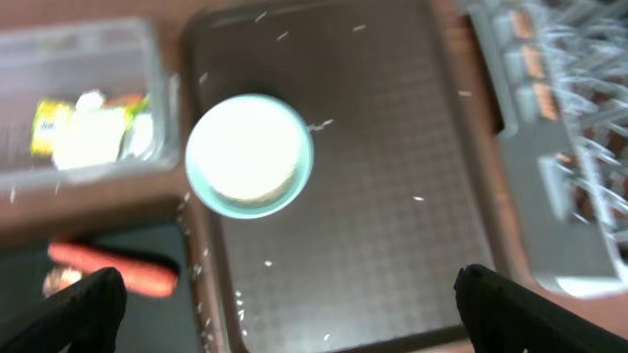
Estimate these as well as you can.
Image-space vertical direction needed to move the carrot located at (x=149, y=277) onto the light-blue cup: up or down? up
Tell me: right or left, which direction moves the gripper away from the light-blue cup? right
Right or left: which way would the carrot need to move to be horizontally centred in the frame? right
